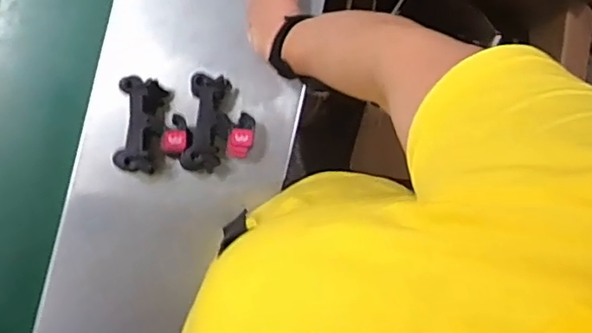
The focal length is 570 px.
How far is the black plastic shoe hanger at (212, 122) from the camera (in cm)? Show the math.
Endpoints: (207, 74), (207, 172)
True span ~ 11.2 cm
Apparent span = 172 - 74 = 98 px
Distance = focal length * true span / apparent span = 570 * 11.2 / 98 = 65.1 cm
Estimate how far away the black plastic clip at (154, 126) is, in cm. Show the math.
Endpoints: (151, 78), (151, 174)
True span ~ 10.9 cm
Apparent span = 174 - 78 = 96 px
Distance = focal length * true span / apparent span = 570 * 10.9 / 96 = 64.7 cm
